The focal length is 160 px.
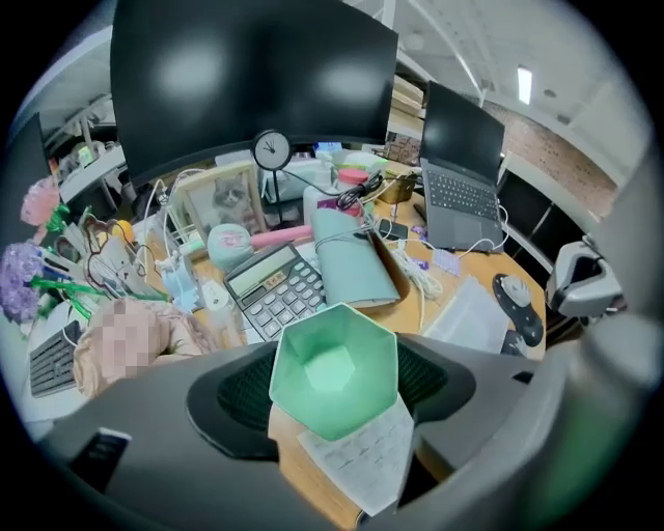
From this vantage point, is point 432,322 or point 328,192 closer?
point 432,322

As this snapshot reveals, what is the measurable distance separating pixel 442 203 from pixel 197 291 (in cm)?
55.6

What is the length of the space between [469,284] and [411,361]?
28.3 cm

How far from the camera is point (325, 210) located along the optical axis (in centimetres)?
26.2

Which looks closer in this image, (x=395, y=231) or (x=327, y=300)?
(x=327, y=300)

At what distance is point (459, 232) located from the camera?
34.9cm

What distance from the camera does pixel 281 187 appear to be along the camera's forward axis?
10.69 inches

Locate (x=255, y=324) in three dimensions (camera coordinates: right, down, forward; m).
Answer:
(-0.091, 0.072, 0.165)

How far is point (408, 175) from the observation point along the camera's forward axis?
37.4cm

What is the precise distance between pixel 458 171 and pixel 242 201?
1.850 feet

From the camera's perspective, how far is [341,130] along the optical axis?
0.29m

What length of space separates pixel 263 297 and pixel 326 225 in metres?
0.14

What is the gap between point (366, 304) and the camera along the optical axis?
0.644ft

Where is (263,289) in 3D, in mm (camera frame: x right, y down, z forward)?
(-91, 34, 189)

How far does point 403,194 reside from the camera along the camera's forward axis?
1.586ft

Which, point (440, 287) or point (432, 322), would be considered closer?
point (432, 322)

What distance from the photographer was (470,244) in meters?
0.35

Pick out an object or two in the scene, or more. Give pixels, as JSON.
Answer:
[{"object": "green cup", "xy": [335, 363]}]
